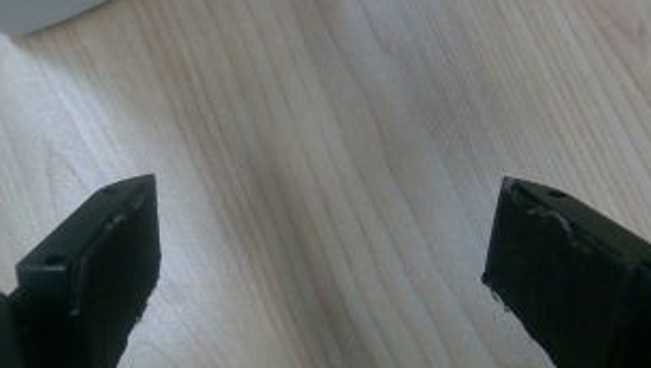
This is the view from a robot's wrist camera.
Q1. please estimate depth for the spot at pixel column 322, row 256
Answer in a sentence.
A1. Judging by eye, the spot at pixel column 322, row 256 is 17.2 centimetres from the camera.

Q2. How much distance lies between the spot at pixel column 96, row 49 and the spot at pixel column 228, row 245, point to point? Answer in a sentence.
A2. distance from the spot at pixel column 96, row 49 to the spot at pixel column 228, row 245 is roughly 8.6 centimetres

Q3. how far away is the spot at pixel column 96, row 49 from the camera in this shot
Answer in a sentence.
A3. The distance from the camera to the spot at pixel column 96, row 49 is 16.0 centimetres.

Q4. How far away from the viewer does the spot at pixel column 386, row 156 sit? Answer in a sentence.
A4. From the lens, the spot at pixel column 386, row 156 is about 17.7 centimetres away.

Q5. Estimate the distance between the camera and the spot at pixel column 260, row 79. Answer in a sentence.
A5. In this image, the depth of the spot at pixel column 260, row 79 is roughly 17.0 centimetres.

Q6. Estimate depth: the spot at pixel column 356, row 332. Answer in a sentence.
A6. From the viewpoint of this photo, the spot at pixel column 356, row 332 is 17.4 centimetres away.

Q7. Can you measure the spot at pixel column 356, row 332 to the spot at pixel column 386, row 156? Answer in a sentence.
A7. The 3D distance between the spot at pixel column 356, row 332 and the spot at pixel column 386, row 156 comes to 6.7 centimetres.

